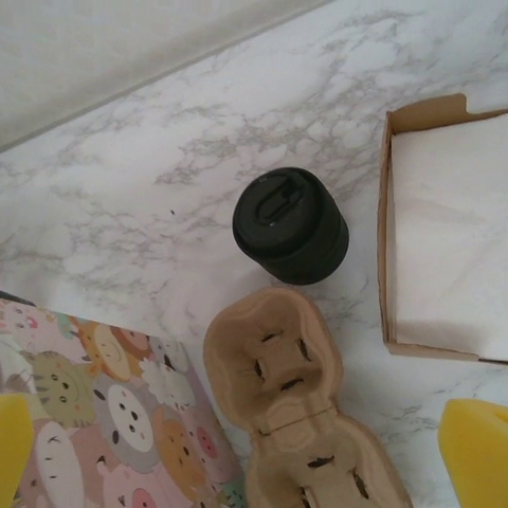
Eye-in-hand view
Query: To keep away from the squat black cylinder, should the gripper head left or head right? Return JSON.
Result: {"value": "left"}
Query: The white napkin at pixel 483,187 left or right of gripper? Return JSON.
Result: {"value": "right"}
